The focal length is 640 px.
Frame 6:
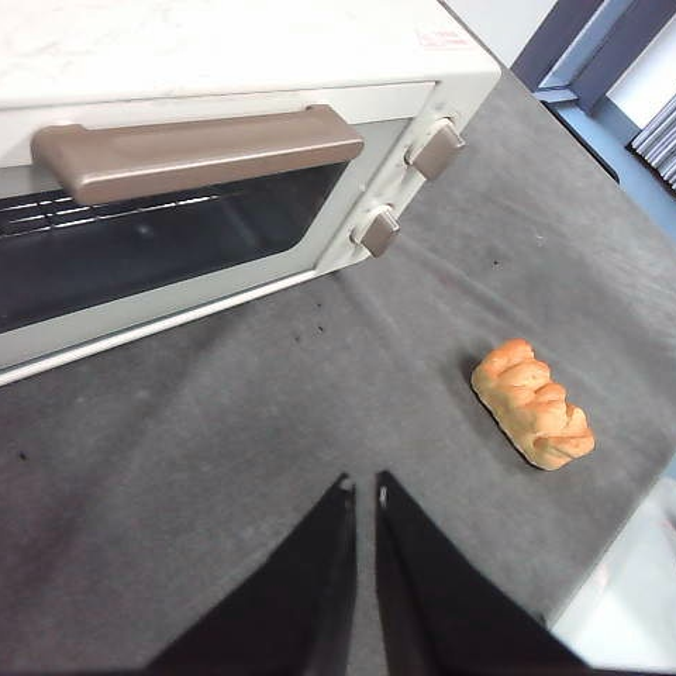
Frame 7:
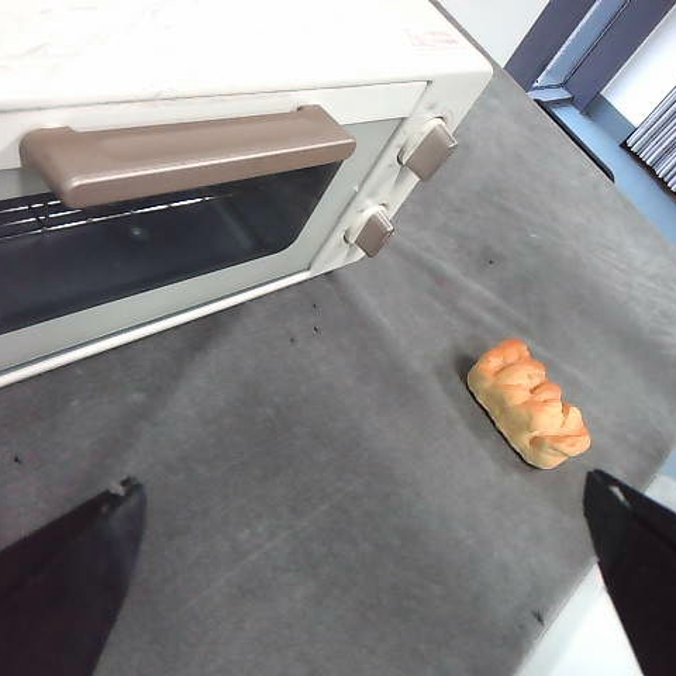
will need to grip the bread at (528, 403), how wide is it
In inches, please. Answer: roughly 2.3 inches
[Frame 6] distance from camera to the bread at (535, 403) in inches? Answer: roughly 19.0 inches
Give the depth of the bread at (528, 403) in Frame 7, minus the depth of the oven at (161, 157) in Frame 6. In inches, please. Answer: 10.6 inches
